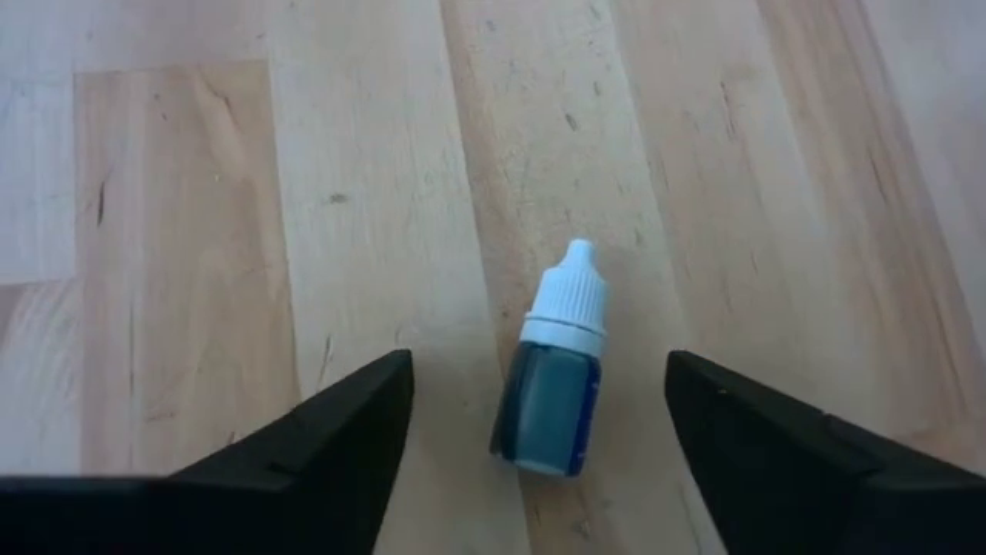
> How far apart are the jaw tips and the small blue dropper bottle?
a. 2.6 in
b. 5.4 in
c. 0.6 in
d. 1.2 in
c. 0.6 in
